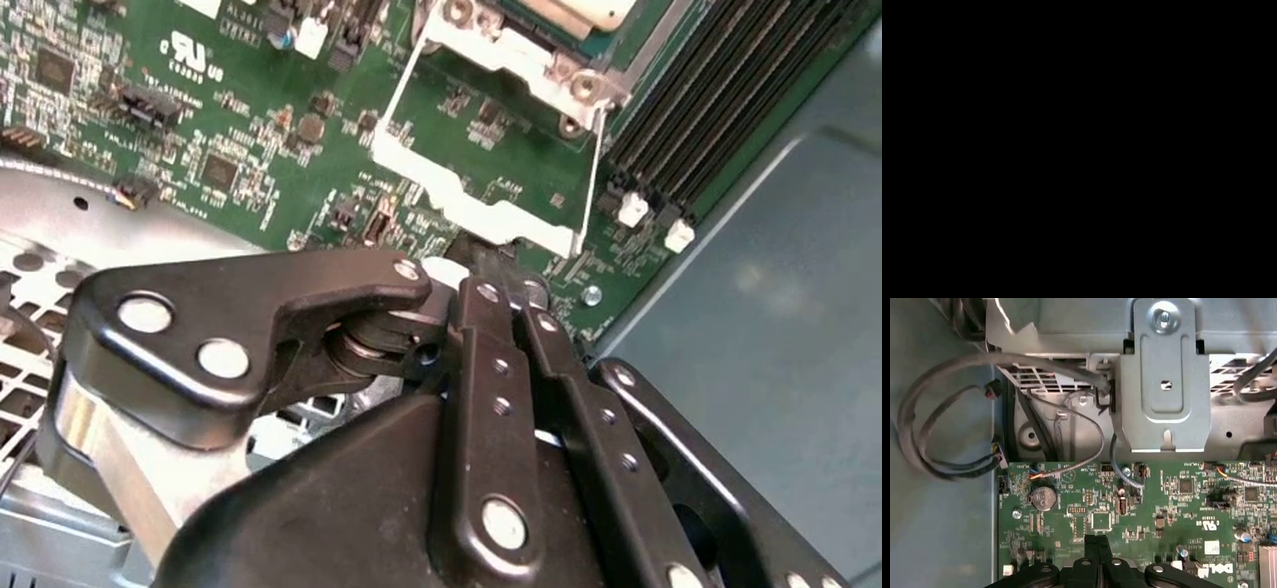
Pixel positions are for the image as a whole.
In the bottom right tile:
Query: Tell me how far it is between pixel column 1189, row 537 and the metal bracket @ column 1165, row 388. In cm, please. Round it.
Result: Just about 15 cm.
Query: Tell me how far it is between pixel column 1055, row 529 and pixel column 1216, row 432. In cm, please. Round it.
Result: Just about 17 cm.
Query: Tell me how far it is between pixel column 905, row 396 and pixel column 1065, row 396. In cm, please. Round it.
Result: Just about 14 cm.
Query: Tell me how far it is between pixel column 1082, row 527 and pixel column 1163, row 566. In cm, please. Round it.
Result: Just about 11 cm.
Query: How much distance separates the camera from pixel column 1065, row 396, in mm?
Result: That's 222 mm.
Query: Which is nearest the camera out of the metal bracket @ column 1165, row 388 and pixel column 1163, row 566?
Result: Pixel column 1163, row 566, it seems.
